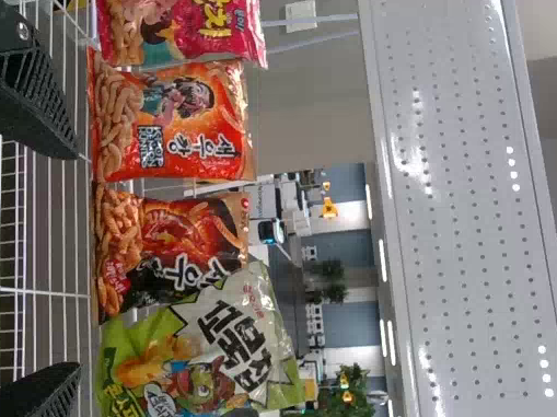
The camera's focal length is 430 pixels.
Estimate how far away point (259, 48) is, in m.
0.59
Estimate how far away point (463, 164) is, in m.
0.53
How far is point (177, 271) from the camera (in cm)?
50.0
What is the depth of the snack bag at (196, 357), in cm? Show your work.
Actual size ≈ 21.8 cm
Endpoints: (97, 388), (284, 330)
Apparent size = √((284 − 97)² + (388 − 330)²) = 196 px
Distance from the camera = focal length × actual size / apparent size = 430 × 21.8 / 196 = 47.8 cm
